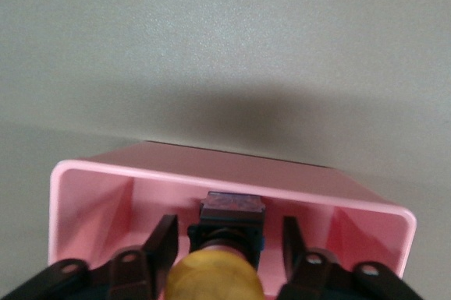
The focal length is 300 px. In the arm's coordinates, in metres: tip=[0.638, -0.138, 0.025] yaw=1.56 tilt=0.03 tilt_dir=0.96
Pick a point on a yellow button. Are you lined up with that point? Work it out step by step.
Yellow button: pixel (214, 277)
Going straight down, the gripper lands at: (231, 232)
Error right in the picture ~ -0.004 m
Error up in the picture ~ 0.011 m, ignoring height (the point only appears below the landing spot because of the viewpoint)
Picture right, in the arm's axes = (cos(yaw), sin(yaw)) = (cos(1.56), sin(1.56)) = (0.011, 1.000)
Picture up, in the arm's axes = (-sin(yaw), cos(yaw)) = (-1.000, 0.011)
Move = error right * picture right + error up * picture up = -0.004 * (0.011, 1.000) + 0.011 * (-1.000, 0.011) = (-0.011, -0.004) m
New position = tip + move = (0.638, -0.138) + (-0.011, -0.004) = (0.627, -0.142) m
Distance to move = sqrt((-0.011)**2 + (-0.004)**2) = 0.012 m
Lined up (within 0.02 m)? 0.012 < 0.02, so yes
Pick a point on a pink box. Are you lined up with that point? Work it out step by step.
Pink box: pixel (86, 200)
Going straight down, the gripper lands at: (231, 232)
Error right in the picture ~ -0.063 m
Error up in the picture ~ 0.029 m
Picture right, in the arm's axes = (cos(yaw), sin(yaw)) = (cos(1.56), sin(1.56)) = (0.011, 1.000)
Picture up, in the arm's axes = (-sin(yaw), cos(yaw)) = (-1.000, 0.011)
Move = error right * picture right + error up * picture up = -0.063 * (0.011, 1.000) + 0.029 * (-1.000, 0.011) = (-0.030, -0.063) m
New position = tip + move = (0.638, -0.138) + (-0.030, -0.063) = (0.608, -0.201) m
Distance to move = sqrt((-0.030)**2 + (-0.063)**2) = 0.070 m
Lined up (within 0.02 m)? 0.070 >= 0.02, so no
